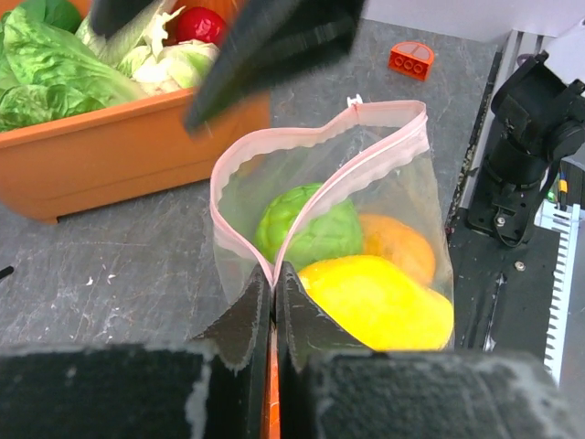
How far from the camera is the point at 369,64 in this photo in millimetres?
628

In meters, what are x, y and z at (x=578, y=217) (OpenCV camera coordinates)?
(0.331, -0.002, 0.465)

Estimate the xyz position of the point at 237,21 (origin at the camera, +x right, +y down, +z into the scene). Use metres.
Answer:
(-0.019, -0.068, 0.135)

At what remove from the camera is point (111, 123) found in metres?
0.364

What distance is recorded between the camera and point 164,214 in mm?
492

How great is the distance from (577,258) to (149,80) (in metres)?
0.508

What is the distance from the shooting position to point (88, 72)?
0.373 m

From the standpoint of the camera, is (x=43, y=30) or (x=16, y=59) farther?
(x=43, y=30)

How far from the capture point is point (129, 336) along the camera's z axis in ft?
1.350

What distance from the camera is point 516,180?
0.465 m

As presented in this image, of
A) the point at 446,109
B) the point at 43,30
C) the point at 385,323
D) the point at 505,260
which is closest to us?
the point at 385,323

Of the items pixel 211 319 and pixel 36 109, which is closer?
pixel 36 109

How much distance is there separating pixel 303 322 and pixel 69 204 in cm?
45.5

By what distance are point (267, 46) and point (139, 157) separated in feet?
1.017

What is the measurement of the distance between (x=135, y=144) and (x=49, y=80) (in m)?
0.093

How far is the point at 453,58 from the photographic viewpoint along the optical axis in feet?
2.067

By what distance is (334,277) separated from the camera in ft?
0.671

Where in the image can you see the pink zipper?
[324, 178]
